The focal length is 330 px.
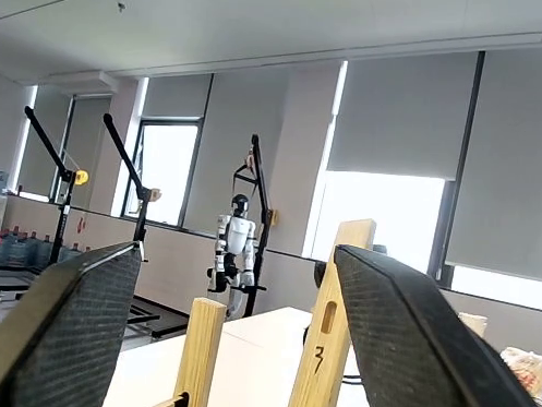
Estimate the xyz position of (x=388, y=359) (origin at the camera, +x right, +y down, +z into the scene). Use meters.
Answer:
(0.024, 0.032, 0.068)

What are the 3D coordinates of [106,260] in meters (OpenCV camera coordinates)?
(-0.039, 0.013, 0.075)

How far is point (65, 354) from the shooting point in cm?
5.7

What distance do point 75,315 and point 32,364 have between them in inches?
0.52

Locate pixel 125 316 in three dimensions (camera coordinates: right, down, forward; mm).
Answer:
(-40, 32, 88)

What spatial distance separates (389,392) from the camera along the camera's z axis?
6.7 centimetres

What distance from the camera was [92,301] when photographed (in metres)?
0.067

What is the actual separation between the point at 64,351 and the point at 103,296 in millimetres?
17

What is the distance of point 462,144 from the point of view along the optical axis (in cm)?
252.3

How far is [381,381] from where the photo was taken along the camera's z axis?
71mm

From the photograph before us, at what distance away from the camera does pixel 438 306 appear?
2.53 inches

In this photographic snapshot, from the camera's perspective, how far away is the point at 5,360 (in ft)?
0.149

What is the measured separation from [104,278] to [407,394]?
0.068 m

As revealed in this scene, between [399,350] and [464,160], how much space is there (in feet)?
9.203

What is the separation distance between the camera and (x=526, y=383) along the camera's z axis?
0.950 meters

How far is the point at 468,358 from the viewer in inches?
2.13
